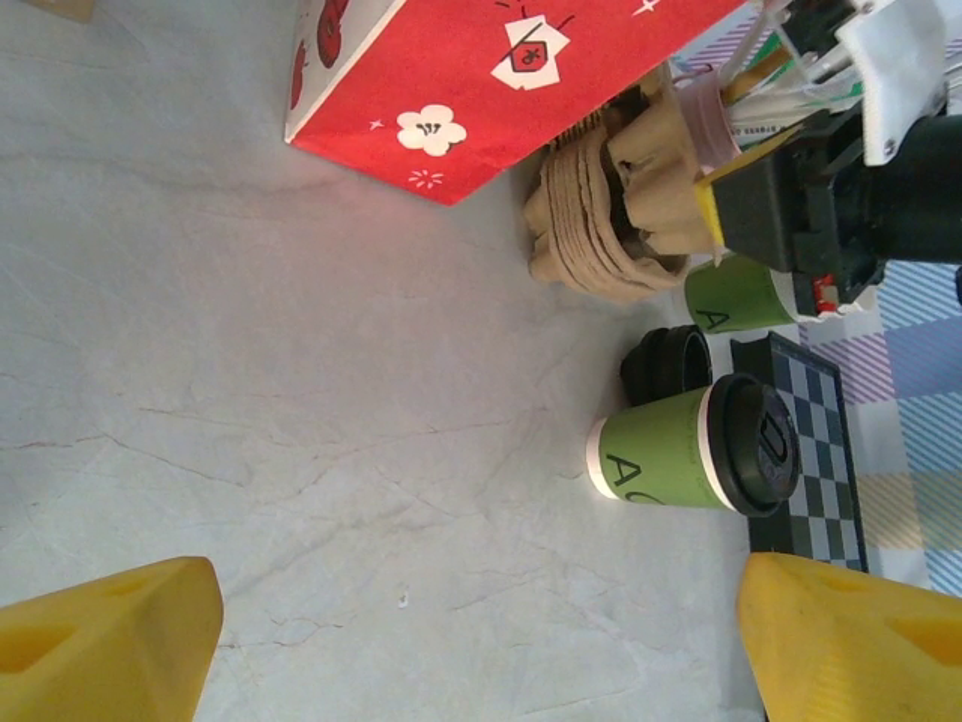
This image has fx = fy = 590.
- If something struck the cup on its right as seen in the photo, would the cup move toward the middle or the edge of the frame?
- The middle.
- Which side of the cup do I nudge, left or right, so it ends up farther from the middle of the image?
- Left.
- After spinning the image half a turn, is the black lid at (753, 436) on the right-hand side?
- No.
